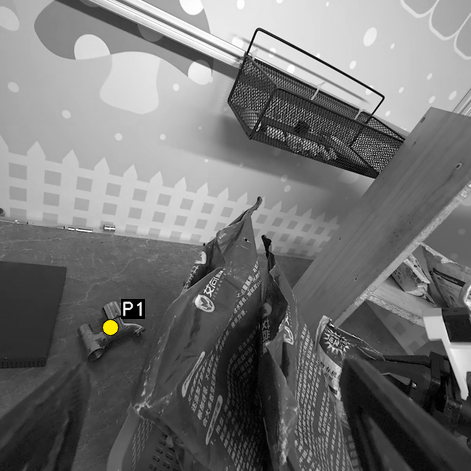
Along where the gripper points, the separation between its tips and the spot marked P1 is 10 in.
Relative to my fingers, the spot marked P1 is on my left.
